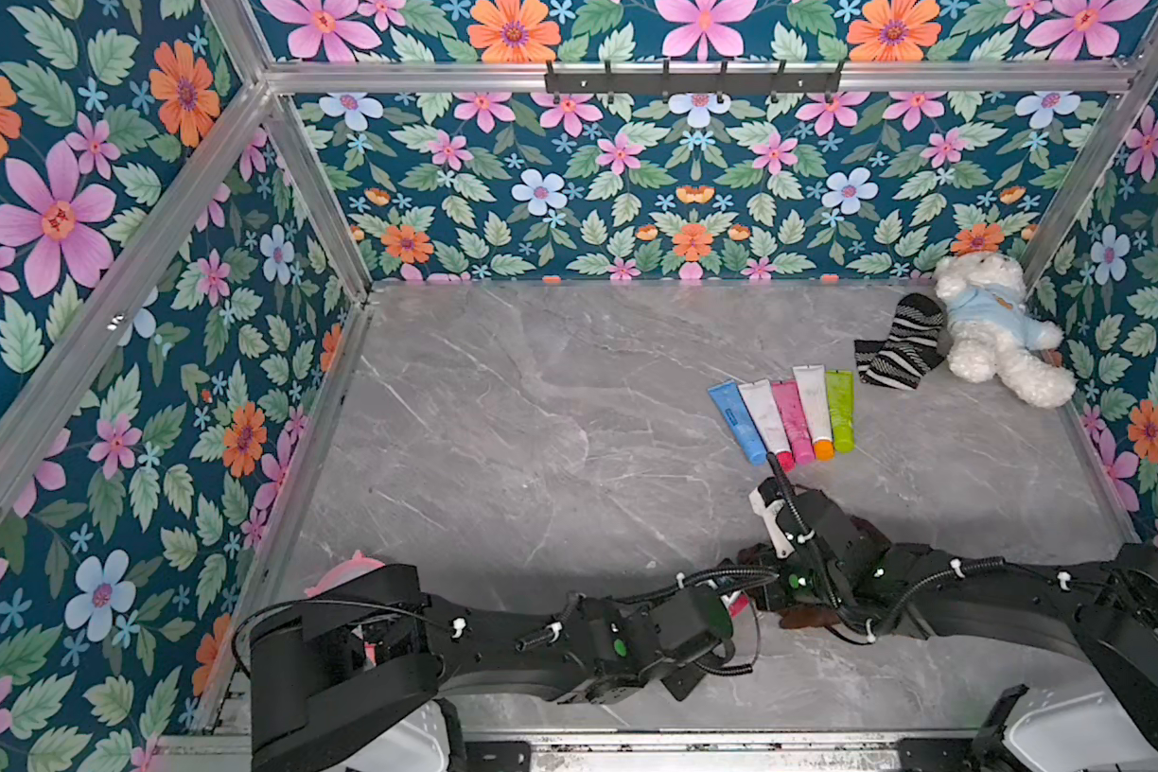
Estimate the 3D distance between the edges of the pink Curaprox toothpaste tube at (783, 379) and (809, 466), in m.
0.149
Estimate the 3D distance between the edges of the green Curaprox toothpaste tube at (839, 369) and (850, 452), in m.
0.144
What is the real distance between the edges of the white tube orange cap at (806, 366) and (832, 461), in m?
0.164
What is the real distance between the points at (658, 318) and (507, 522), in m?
0.428
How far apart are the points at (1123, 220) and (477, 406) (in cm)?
99.6
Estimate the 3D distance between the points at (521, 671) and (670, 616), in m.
0.171
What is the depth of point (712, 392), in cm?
108.2
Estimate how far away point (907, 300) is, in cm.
118.6
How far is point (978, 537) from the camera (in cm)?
93.8
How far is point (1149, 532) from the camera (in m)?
0.960
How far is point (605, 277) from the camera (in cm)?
124.9
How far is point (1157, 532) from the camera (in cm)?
94.8
